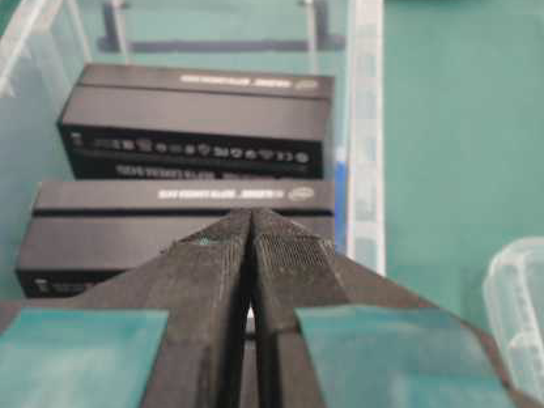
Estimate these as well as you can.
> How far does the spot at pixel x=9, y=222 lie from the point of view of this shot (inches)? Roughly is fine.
15 inches
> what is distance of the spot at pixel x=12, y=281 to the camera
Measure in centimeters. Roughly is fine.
40 centimeters
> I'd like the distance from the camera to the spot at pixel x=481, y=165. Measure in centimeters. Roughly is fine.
56 centimeters
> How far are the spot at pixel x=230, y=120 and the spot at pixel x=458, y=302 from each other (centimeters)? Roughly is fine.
17 centimeters
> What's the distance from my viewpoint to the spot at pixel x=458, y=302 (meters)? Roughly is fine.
0.48 meters
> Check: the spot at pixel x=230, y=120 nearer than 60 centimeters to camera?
yes
